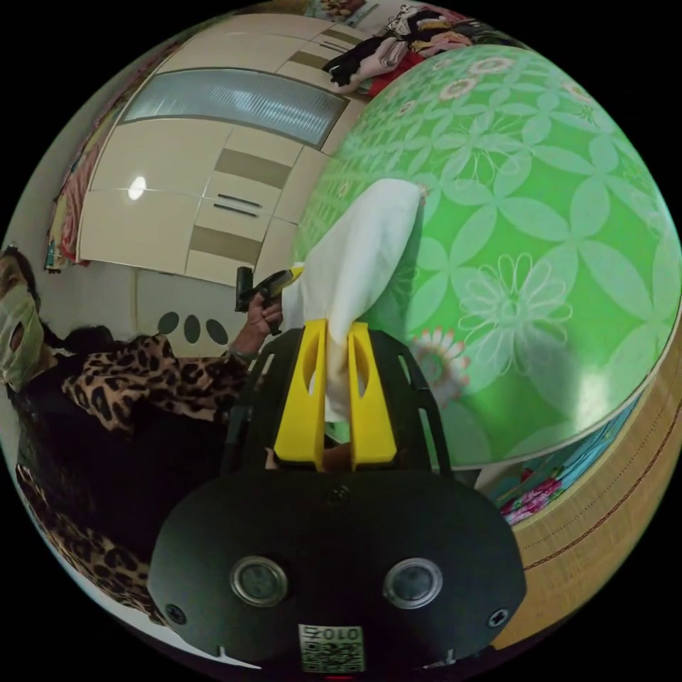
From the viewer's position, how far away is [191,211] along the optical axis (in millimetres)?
739

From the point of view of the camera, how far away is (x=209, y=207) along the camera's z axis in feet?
2.54

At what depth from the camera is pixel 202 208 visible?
75.8 cm

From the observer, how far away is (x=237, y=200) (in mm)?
822

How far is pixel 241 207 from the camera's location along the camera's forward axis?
855 mm

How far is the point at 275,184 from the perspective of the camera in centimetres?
84.5
